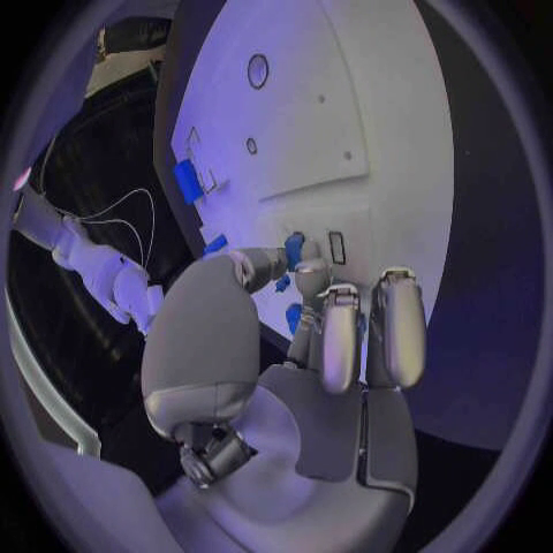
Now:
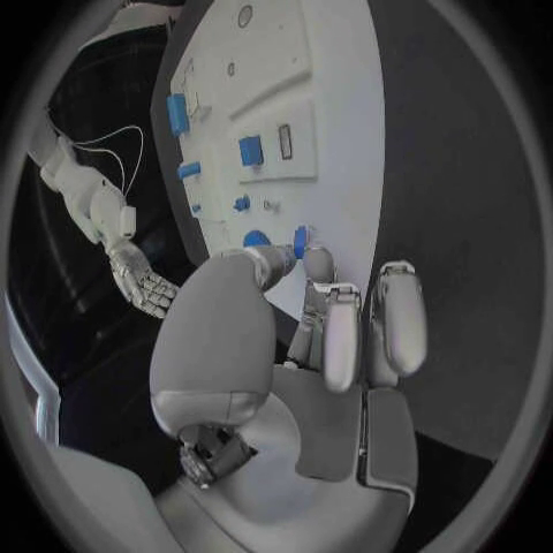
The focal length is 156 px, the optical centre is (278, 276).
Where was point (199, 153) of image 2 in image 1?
[223, 226]
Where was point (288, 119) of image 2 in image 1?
[341, 226]
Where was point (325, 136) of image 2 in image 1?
[384, 245]
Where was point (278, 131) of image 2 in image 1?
[327, 235]
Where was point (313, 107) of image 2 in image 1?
[371, 211]
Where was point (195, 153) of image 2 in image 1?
[217, 226]
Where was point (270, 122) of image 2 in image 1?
[316, 222]
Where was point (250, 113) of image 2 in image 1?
[285, 201]
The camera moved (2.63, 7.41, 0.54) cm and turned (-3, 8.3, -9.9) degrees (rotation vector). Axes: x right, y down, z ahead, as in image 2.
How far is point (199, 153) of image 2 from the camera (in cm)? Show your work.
Match in image 1: (223, 226)
Lens distortion: too large to triangulate
Depth by eye ≈ 21.7 cm
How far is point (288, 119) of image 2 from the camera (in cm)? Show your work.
Match in image 1: (341, 226)
Lens distortion: too large to triangulate
Depth by eye ≈ 10.2 cm
